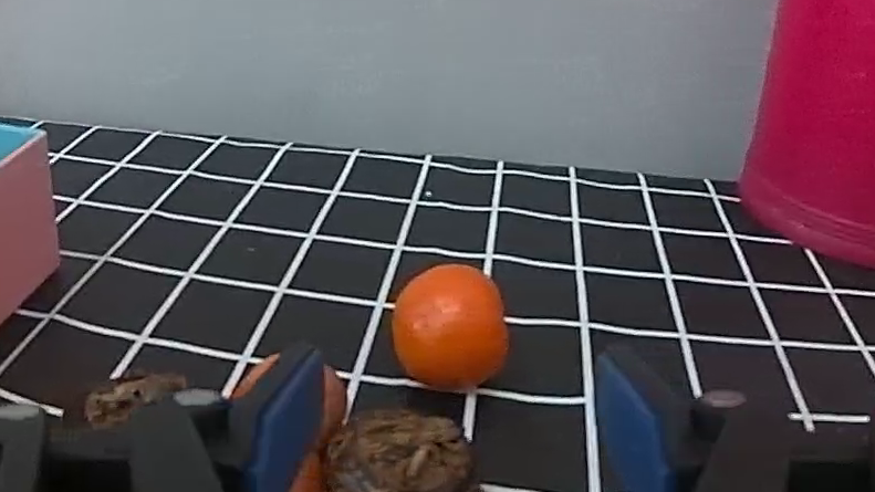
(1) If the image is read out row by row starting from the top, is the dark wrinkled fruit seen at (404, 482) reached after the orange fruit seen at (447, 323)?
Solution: Yes
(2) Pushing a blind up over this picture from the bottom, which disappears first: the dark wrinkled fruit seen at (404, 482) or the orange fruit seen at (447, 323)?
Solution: The dark wrinkled fruit
